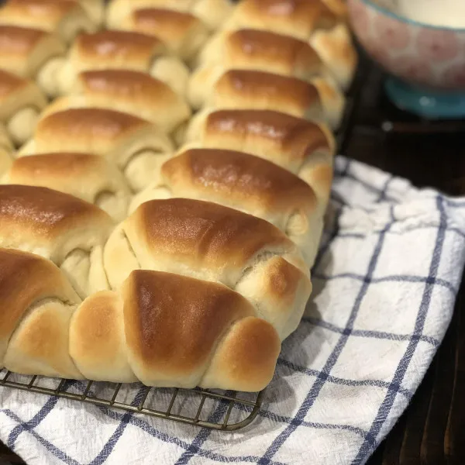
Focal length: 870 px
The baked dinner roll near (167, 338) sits 36.6 cm from the camera.
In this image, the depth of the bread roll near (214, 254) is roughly 38.7 cm.
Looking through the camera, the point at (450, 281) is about 43.0 cm away.
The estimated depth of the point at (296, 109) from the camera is 47.5 cm.
